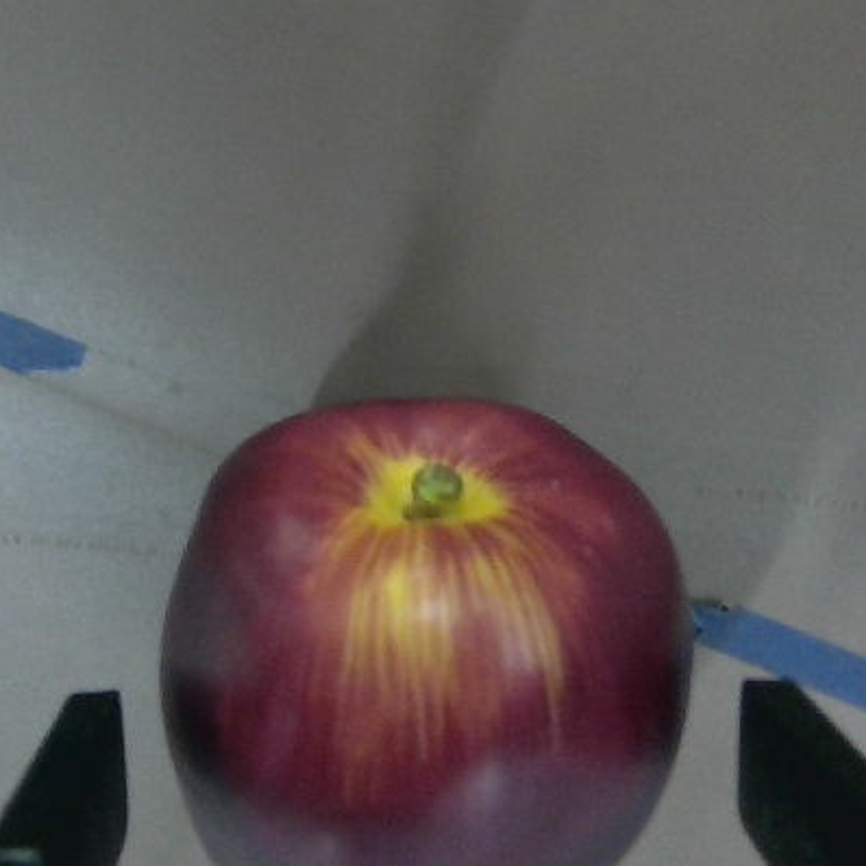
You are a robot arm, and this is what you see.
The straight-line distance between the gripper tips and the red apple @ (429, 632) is 52 millimetres.
